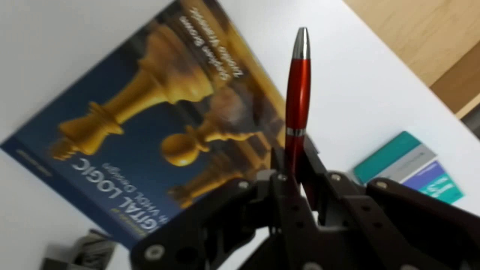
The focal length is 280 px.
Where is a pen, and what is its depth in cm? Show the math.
Pixel: (299, 90)
Endpoints: (286, 101), (309, 103)
Span in the image = √((309 − 286)² + (103 − 101)²) = 23 px
Real span ≈ 1.3 cm
Depth = focal length × real span ÷ span in the image = 280 × 1.3 ÷ 23 = 15.8 cm
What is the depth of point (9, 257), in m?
0.37
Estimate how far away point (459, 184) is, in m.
0.35
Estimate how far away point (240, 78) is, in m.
0.23
